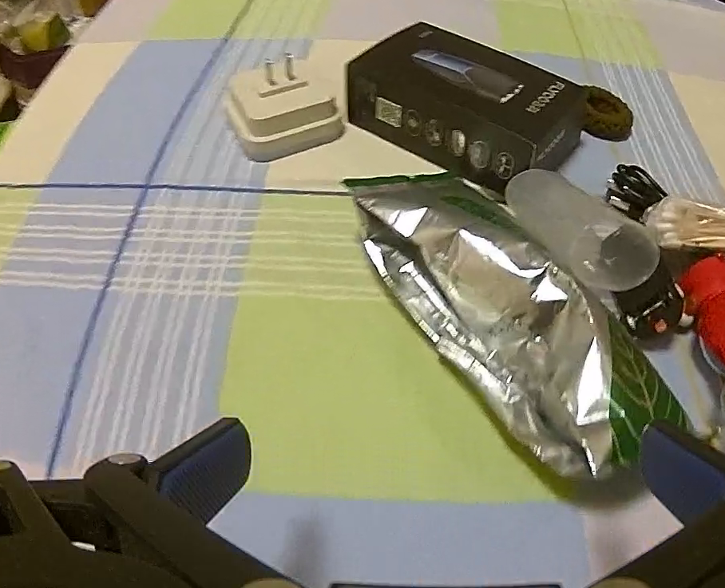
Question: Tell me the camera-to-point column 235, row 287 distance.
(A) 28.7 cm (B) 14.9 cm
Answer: A

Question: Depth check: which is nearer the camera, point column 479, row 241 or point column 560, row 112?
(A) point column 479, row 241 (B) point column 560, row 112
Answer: A

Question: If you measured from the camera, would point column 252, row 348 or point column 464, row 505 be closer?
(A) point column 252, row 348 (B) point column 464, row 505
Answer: B

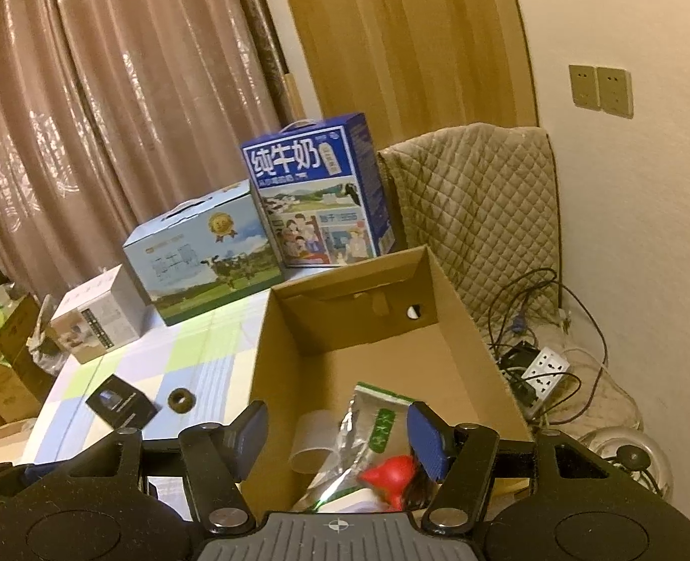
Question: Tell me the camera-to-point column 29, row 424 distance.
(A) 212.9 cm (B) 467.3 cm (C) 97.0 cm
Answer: C

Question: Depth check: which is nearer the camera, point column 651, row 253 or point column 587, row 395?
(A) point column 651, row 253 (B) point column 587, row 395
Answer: A

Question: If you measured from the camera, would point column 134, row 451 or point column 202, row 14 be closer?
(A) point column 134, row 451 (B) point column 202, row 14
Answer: A

